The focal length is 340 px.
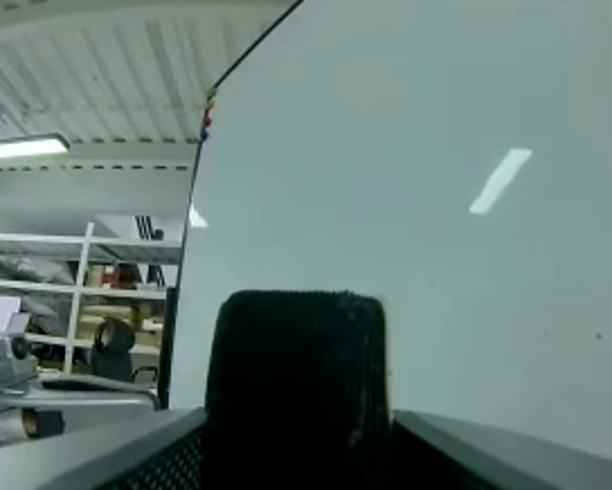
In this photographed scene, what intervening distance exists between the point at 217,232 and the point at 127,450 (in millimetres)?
598

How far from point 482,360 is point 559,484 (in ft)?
0.751

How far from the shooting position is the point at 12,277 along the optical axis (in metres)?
3.311

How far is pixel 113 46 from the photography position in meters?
2.100

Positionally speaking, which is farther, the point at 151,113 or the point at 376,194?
the point at 151,113

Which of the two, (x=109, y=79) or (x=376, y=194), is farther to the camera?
(x=109, y=79)

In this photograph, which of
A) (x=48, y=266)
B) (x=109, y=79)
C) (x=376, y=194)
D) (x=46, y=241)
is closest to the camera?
(x=376, y=194)

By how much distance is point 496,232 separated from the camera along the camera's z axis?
270mm

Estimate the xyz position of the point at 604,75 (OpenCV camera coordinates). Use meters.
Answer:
(0.256, -0.145, 0.218)

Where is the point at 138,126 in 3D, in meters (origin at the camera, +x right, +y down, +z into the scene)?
(-1.640, -1.155, 3.025)

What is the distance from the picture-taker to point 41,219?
3373 mm

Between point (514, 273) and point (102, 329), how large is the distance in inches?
64.61

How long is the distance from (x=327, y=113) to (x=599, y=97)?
352mm

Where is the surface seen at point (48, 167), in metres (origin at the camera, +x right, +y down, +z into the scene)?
(-3.003, -0.901, 3.354)

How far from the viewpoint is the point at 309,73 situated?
557 mm

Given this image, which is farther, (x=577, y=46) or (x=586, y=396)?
(x=577, y=46)

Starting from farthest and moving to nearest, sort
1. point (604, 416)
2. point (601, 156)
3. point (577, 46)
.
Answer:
point (577, 46)
point (601, 156)
point (604, 416)

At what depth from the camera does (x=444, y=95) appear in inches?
13.45

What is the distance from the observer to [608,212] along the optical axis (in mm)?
205

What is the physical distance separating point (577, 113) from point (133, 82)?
9.991 feet

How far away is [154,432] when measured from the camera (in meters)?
0.080

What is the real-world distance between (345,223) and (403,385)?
196 millimetres

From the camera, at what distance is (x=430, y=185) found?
331 mm
